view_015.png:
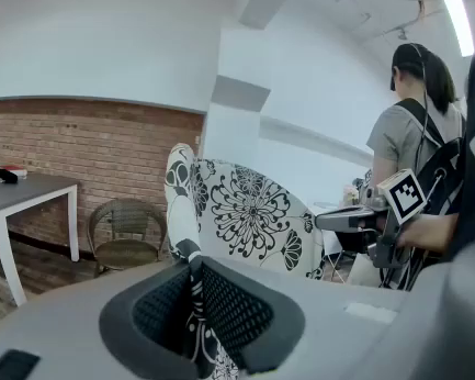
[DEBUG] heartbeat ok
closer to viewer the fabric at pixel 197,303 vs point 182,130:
fabric at pixel 197,303
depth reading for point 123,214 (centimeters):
107.8
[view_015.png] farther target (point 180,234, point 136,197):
point 136,197
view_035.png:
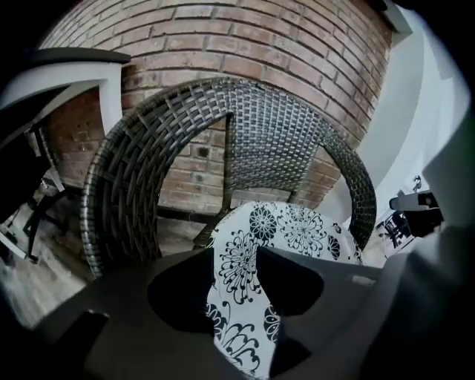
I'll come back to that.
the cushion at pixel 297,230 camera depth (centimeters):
26.9
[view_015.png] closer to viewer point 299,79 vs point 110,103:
point 110,103
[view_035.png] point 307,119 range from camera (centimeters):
24.8
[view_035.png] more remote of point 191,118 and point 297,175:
point 297,175
